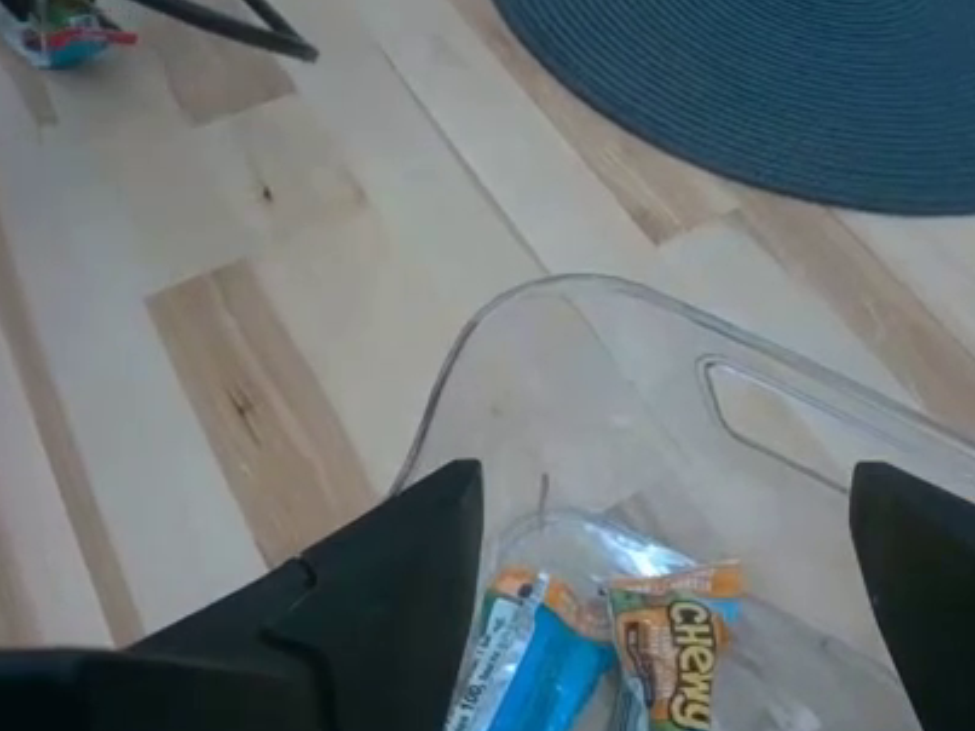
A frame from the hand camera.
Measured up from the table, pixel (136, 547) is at 0.0 cm.
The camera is 24.9 cm above the table.
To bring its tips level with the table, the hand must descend 14.8 cm.
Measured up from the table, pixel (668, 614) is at 2.9 cm.
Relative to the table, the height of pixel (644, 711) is 2.3 cm.
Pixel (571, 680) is 2.1 cm above the table.
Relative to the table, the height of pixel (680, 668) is 2.9 cm.
